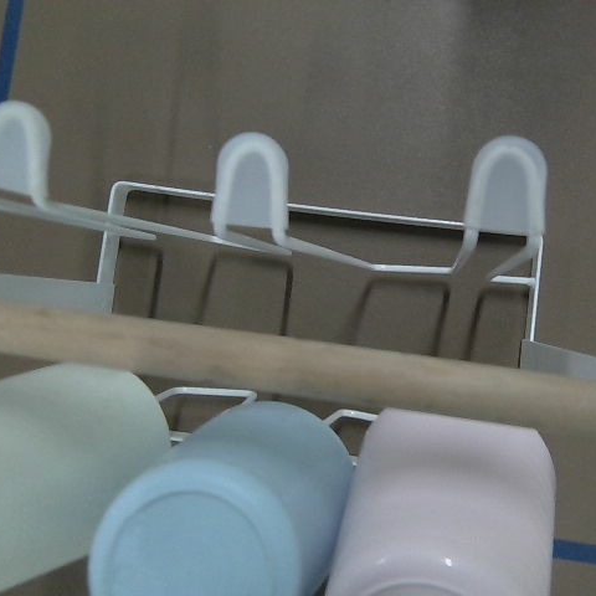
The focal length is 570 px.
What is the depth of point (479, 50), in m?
0.311
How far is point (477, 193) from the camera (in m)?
0.150
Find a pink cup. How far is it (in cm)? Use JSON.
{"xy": [443, 509], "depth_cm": 15.8}
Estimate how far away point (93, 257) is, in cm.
31.7
